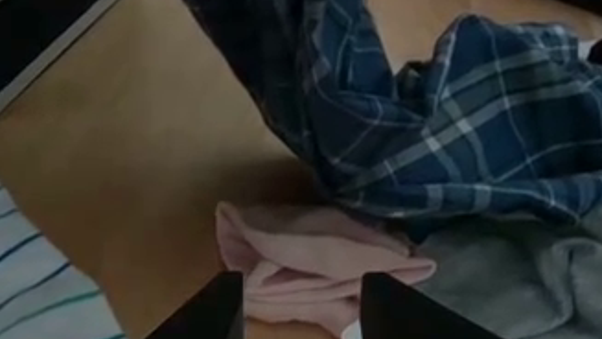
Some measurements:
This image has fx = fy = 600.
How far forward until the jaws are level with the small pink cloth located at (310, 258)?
about 13.3cm
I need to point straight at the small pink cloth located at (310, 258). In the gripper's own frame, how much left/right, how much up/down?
right by 1.4cm, down by 5.5cm
